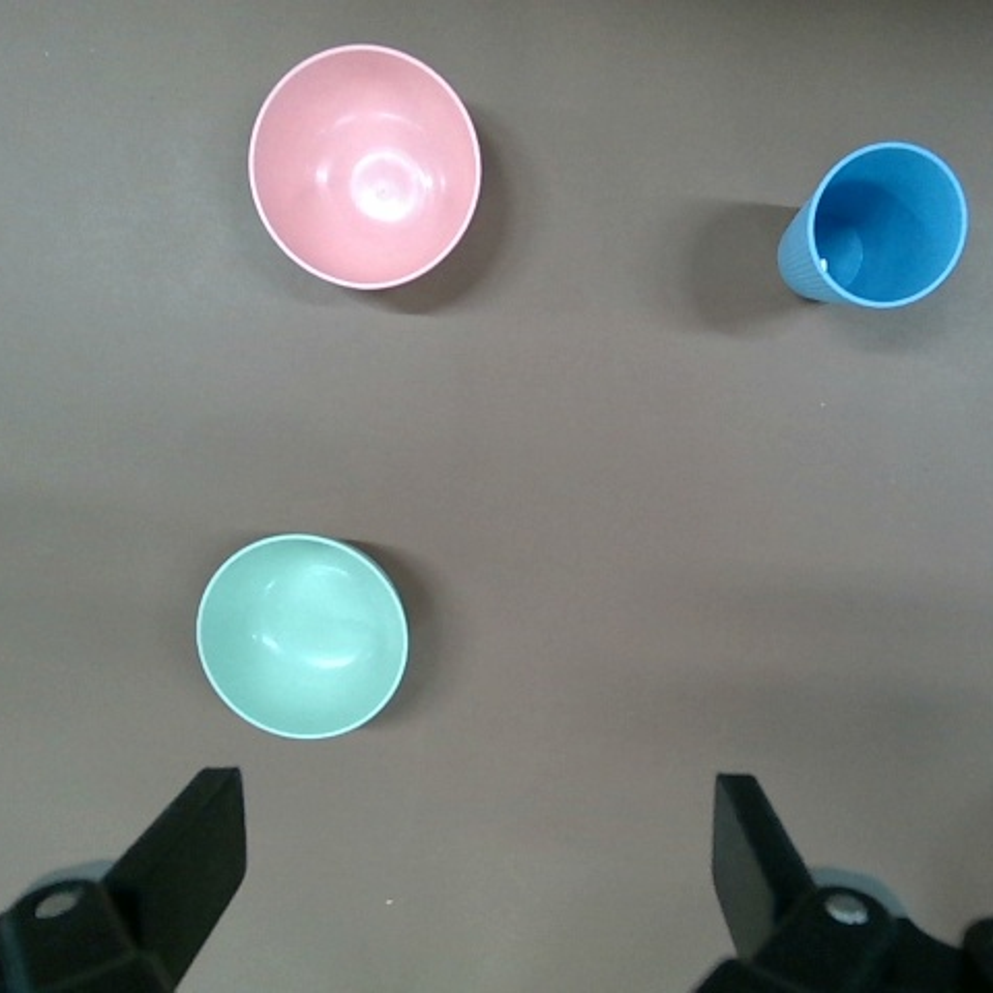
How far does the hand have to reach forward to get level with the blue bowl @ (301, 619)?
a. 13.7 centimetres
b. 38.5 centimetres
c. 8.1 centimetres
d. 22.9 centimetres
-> b
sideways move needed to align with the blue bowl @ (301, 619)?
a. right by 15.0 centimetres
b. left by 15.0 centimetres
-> b
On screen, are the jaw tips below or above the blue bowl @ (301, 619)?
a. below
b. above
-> a
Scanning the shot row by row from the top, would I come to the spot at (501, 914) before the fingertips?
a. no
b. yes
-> a
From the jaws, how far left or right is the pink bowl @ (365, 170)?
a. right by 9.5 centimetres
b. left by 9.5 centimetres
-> b
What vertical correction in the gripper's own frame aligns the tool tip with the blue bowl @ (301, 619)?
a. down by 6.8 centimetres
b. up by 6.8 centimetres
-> a
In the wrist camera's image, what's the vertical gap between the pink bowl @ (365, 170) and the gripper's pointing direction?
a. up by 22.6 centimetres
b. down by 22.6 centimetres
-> a
